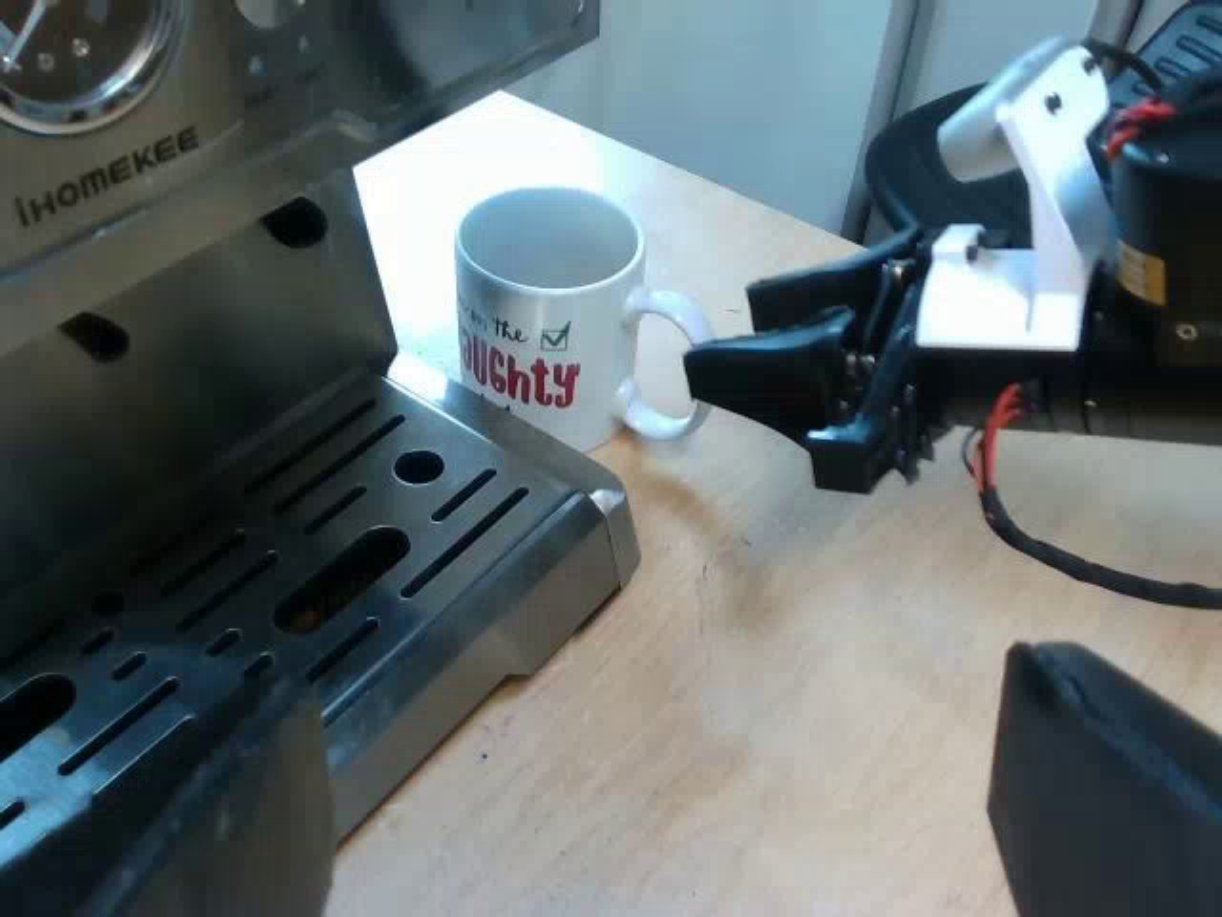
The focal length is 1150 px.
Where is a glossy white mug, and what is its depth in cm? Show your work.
Location: (548, 308)
Endpoints: (457, 322), (686, 312)
Size in the image = sqrt((686 - 457)**2 + (322 - 312)**2) = 229 px
True size ~ 9.9 cm
Depth = focal length * true size / size in the image = 1150 * 9.9 / 229 = 49.7 cm
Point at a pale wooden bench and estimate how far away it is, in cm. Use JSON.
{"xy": [800, 669], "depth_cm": 45.1}
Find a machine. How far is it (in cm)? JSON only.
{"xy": [172, 325], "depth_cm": 37.9}
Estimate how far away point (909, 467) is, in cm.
38.9
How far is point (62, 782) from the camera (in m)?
0.336
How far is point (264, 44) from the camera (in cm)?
23.0
